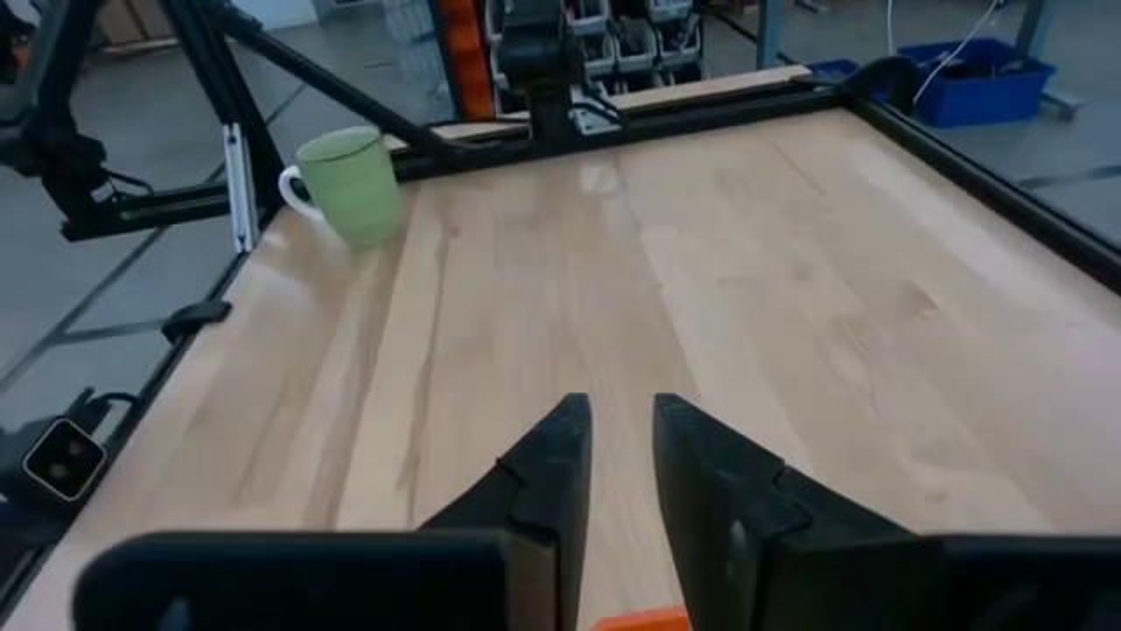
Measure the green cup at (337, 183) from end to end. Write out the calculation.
Real size ≈ 11.3 cm
Edges: (322, 137), (359, 248)
Size in the image = sqrt((359 - 322)^2 + (248 - 137)^2) = 117 px
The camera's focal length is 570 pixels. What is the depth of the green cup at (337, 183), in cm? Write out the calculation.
Distance = focal length * real size / size in the image = 570 * 11.3 / 117 = 55.1 cm
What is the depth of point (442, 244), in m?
0.576
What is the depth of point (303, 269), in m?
0.579
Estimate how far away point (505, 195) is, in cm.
64.2
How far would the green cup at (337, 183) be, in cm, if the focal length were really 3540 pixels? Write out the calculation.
Distance = focal length * real size / size in the image = 3540 * 11.3 / 117 = 341.9 cm
